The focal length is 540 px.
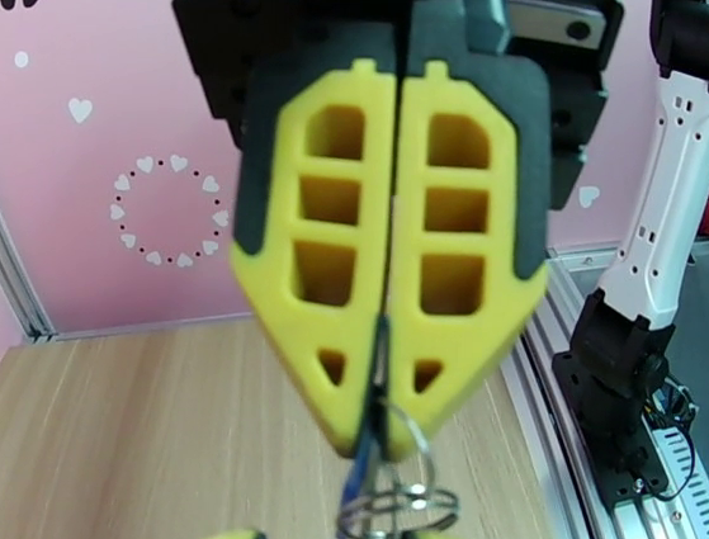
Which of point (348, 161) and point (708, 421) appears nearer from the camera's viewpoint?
point (348, 161)

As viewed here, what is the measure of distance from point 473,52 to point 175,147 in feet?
2.012

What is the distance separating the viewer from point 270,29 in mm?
102

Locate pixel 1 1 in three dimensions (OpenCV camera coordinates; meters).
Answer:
(-0.455, -0.358, 0.501)

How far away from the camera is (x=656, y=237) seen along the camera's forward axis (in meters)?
0.360

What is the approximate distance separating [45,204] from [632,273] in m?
0.728

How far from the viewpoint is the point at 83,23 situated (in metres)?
0.538

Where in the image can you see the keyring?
(398, 510)

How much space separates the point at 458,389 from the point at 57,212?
745mm

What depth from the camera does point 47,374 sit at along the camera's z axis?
62.7 cm

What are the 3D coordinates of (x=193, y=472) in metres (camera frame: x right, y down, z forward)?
(-0.158, 0.200, 0.482)

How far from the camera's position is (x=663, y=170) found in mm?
346

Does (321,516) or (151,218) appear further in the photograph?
(151,218)

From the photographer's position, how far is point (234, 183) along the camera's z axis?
2.193 feet

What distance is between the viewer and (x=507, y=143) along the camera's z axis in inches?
3.28

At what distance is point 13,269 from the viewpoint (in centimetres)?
69.3

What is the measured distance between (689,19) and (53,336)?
34.92 inches

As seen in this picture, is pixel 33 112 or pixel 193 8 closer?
pixel 193 8
